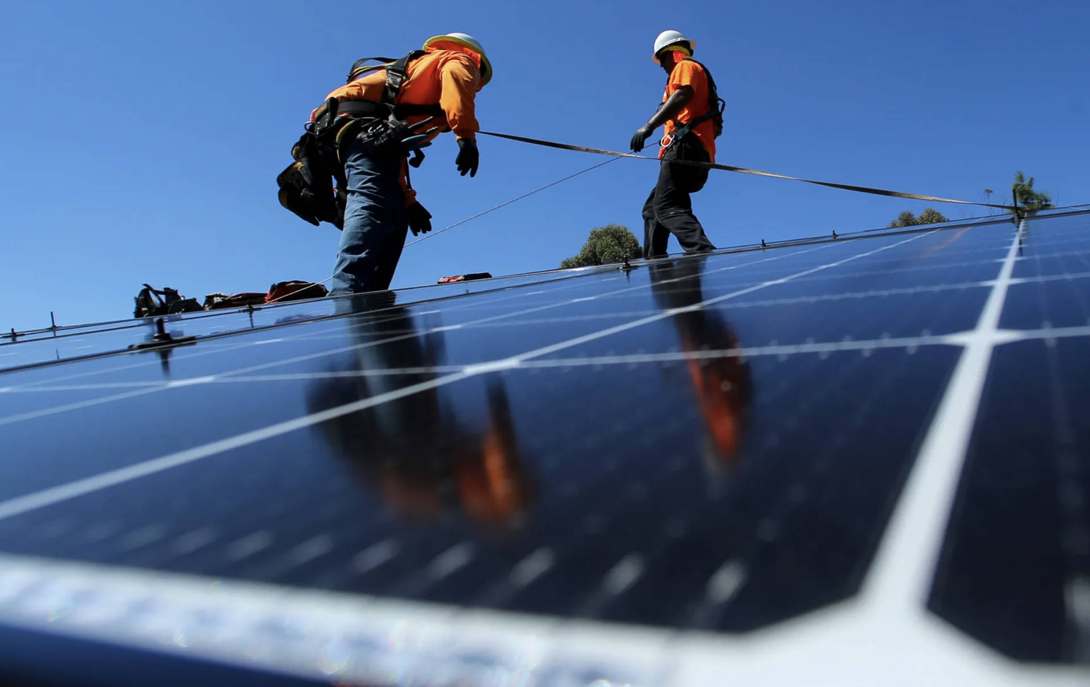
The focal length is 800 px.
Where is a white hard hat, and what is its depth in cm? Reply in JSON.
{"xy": [469, 45], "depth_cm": 391.2}
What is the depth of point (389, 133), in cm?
369.6
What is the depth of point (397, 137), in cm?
370.9
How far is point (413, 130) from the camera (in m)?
3.771
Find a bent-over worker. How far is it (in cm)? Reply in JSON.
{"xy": [388, 157], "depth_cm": 380.0}
